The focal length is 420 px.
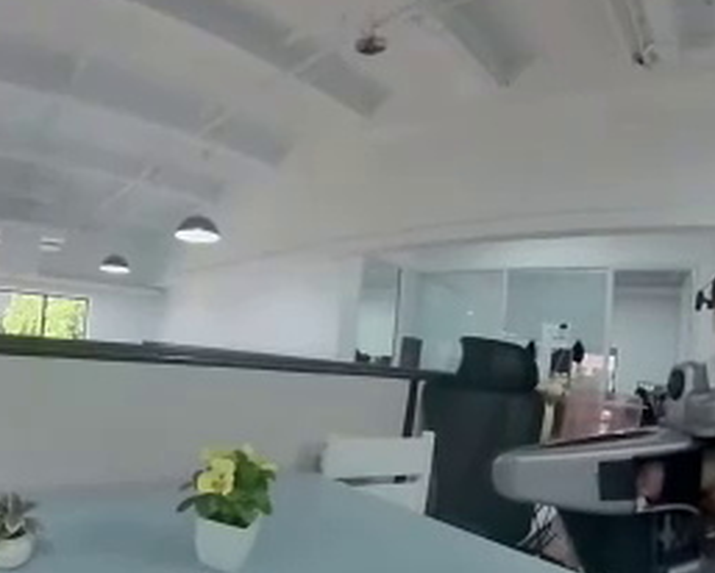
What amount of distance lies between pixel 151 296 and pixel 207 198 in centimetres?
162.4

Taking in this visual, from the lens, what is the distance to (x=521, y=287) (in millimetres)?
5090

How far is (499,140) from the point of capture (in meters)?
3.882

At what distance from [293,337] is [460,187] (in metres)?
2.427

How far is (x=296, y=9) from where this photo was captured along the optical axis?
3244mm

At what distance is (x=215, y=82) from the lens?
390.5 centimetres

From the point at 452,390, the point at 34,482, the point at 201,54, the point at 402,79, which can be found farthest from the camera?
the point at 402,79

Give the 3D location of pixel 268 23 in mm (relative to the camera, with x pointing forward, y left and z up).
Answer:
(3378, 604, 2270)

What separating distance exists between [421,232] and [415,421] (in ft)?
9.900

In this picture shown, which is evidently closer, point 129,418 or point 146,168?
point 129,418

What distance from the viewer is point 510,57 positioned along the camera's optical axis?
3755 mm

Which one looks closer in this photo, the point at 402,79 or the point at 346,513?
the point at 346,513

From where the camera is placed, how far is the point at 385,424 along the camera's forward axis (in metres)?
1.257

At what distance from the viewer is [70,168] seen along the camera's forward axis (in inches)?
161.01

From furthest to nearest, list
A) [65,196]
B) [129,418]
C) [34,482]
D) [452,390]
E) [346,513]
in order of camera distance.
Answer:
[65,196] → [452,390] → [346,513] → [129,418] → [34,482]

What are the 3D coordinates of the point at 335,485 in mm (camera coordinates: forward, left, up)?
(879, 29, -437)

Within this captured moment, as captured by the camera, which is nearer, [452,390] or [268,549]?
[268,549]

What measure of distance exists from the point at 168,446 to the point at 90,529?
0.277 meters

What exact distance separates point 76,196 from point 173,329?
2.299 metres

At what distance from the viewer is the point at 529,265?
5.103 m

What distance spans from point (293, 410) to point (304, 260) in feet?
13.432

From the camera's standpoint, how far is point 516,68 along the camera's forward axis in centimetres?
385.9

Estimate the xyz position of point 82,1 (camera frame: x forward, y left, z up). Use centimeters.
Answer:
(265.6, 195.7, 246.2)
